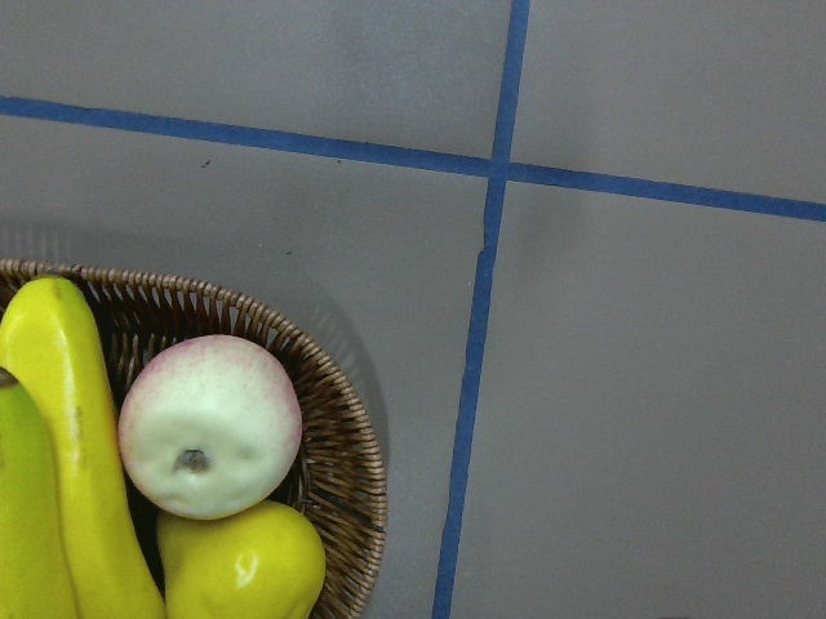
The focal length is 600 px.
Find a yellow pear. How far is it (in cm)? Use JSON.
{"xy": [244, 565], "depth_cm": 26.4}
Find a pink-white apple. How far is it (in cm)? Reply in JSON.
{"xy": [211, 427], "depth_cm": 25.1}
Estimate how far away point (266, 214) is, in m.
0.32
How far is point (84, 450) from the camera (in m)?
0.24
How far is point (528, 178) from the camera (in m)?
0.33
